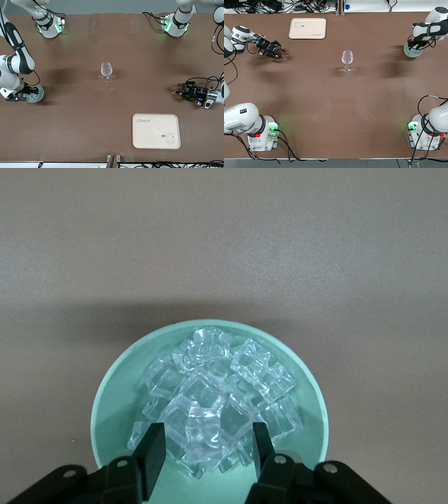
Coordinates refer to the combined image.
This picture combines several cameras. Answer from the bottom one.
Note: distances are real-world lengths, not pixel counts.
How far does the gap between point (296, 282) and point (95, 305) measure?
0.145 meters

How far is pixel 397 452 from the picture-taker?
209mm

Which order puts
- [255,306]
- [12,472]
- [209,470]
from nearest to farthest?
[209,470], [255,306], [12,472]

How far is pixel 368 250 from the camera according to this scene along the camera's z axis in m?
0.187

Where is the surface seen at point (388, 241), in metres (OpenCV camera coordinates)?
(0.113, -0.065, 0.185)

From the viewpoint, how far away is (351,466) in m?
0.211

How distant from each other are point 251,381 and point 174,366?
0.051m

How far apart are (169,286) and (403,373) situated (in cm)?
18.3

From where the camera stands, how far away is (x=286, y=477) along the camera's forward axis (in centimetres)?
10.1

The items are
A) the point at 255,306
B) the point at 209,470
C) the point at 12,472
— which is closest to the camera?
the point at 209,470

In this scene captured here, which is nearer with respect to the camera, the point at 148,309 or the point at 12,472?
the point at 148,309

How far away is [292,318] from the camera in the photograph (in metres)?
0.195

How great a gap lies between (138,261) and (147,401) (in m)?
0.097

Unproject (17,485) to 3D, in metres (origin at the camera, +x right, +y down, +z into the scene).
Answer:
(-0.169, 0.122, 0.221)

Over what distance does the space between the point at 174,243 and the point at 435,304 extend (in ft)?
0.623

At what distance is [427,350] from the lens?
19.6 centimetres

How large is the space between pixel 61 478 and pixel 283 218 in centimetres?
18.8

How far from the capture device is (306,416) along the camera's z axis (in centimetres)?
16.1

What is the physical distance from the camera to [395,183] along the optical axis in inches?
7.08

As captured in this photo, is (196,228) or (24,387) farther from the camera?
(24,387)

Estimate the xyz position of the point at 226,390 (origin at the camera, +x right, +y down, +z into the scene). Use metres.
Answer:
(0.002, 0.035, 0.174)

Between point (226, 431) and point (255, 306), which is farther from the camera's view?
point (255, 306)

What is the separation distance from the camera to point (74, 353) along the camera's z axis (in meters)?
0.203
